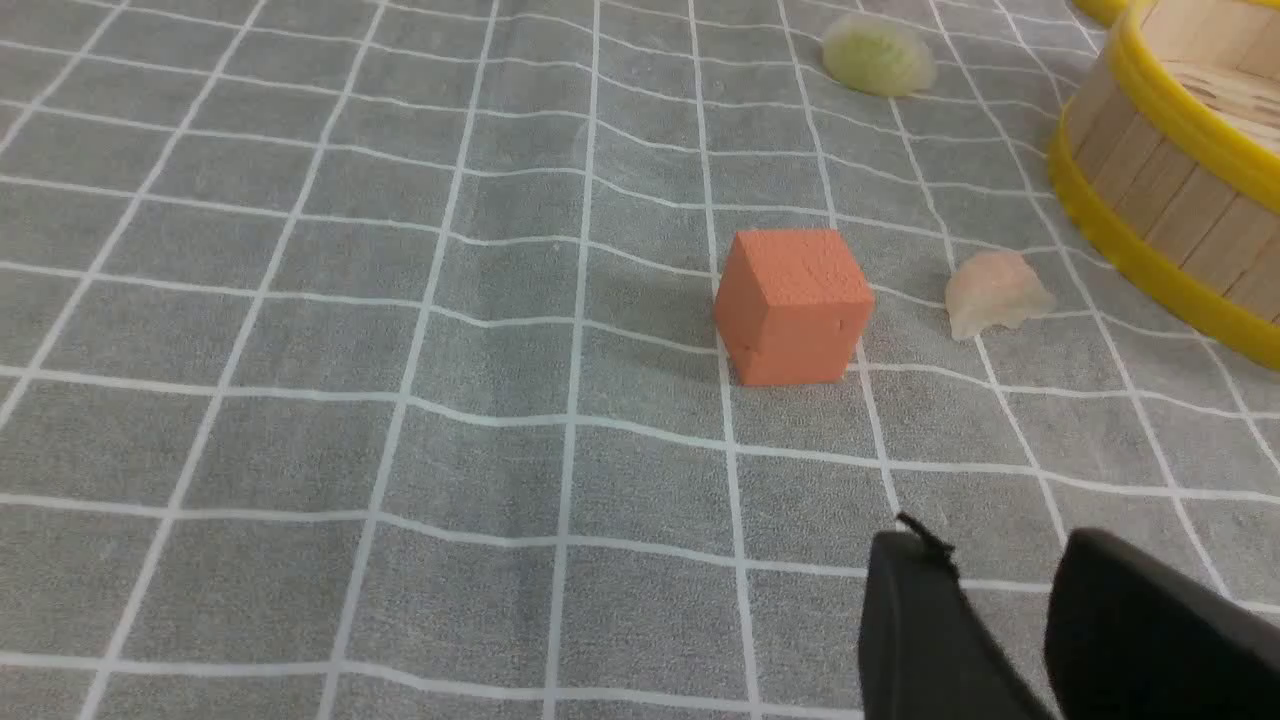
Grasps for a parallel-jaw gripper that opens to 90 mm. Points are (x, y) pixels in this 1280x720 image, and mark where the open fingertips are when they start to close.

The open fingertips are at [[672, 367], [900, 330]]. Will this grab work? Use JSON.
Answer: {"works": true}

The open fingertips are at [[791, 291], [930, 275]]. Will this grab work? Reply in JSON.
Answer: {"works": false, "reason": "finger_hits_object"}

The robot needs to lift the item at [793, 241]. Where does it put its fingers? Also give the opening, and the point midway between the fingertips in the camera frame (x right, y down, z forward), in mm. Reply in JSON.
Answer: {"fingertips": [[661, 263], [894, 409]], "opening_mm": 90, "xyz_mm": [40, -12, 290]}

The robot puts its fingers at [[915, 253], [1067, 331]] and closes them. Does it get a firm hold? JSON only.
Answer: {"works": false, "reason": "slips"}

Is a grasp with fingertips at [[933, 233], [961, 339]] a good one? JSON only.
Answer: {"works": false, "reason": "slips"}

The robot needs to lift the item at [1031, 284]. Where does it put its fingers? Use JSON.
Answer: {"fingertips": [[975, 241], [1005, 348]]}

